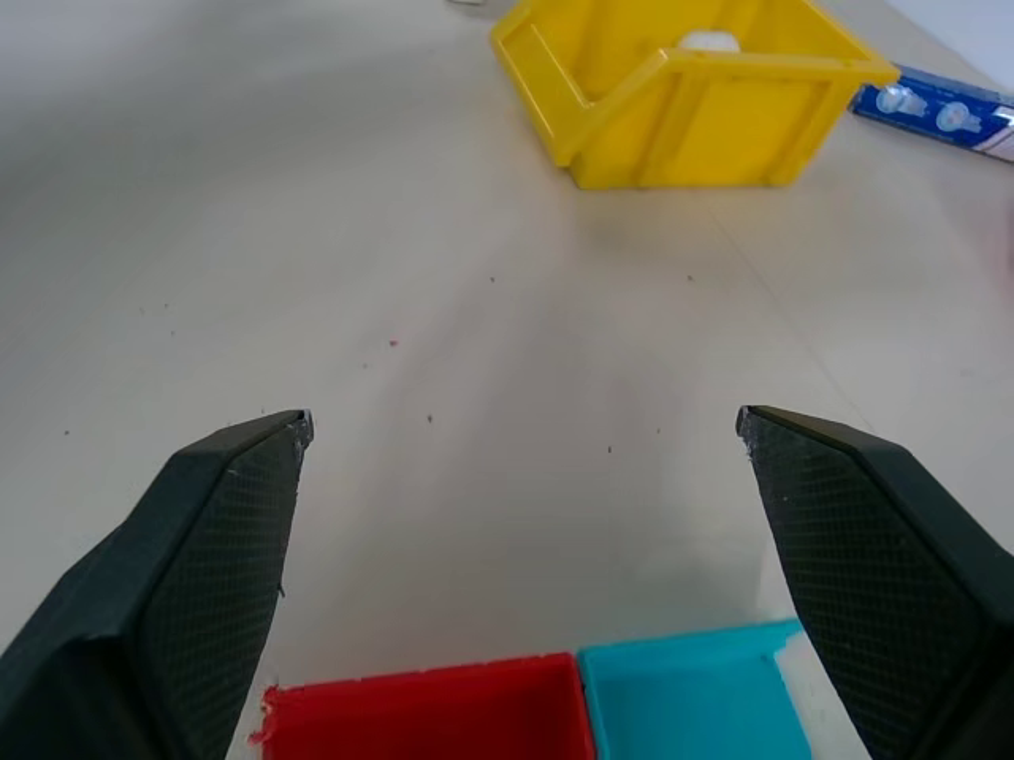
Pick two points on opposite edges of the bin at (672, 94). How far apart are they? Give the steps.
True span: about 18.3 cm
Endpoints: (520, 94), (853, 94)
Apparent span = 853 - 520 = 333 px
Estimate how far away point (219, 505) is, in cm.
6.9
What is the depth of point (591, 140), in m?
0.317
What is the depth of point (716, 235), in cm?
35.5
